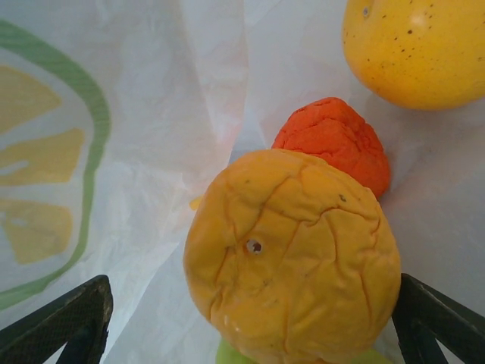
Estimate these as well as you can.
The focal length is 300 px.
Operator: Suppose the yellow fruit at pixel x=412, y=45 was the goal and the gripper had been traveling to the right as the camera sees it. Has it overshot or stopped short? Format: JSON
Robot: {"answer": "stopped short"}
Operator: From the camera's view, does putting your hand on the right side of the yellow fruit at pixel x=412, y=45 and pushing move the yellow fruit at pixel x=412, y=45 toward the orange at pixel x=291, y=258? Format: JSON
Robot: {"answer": "yes"}
